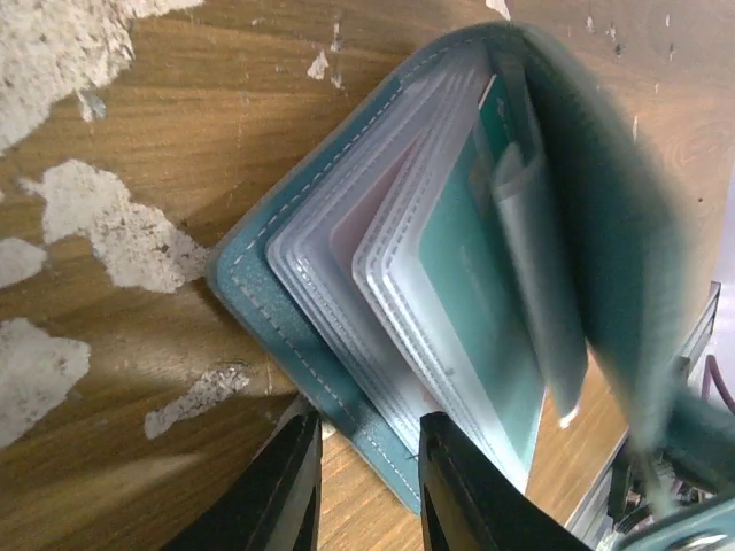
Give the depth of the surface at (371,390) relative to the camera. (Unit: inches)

3.7 in

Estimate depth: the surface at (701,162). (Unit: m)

0.355 m

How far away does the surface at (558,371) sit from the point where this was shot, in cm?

12.9 cm

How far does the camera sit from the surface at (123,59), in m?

0.060 m

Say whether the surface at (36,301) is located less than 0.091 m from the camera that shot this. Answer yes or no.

yes

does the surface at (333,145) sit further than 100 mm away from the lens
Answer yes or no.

no

